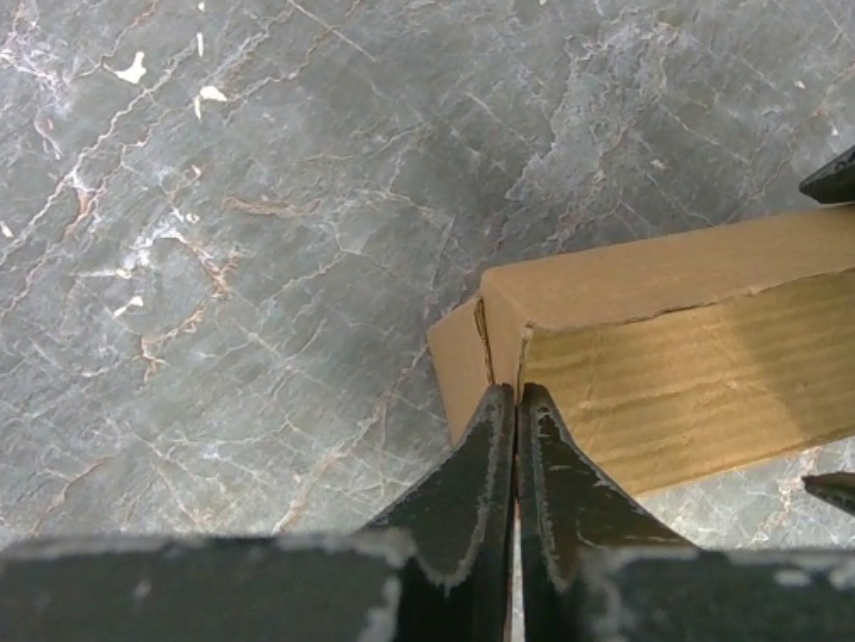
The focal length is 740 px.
(1) Say whether the box located at [728, 343] is less than 1 in from the pincer tips. Yes or no?
Solution: no
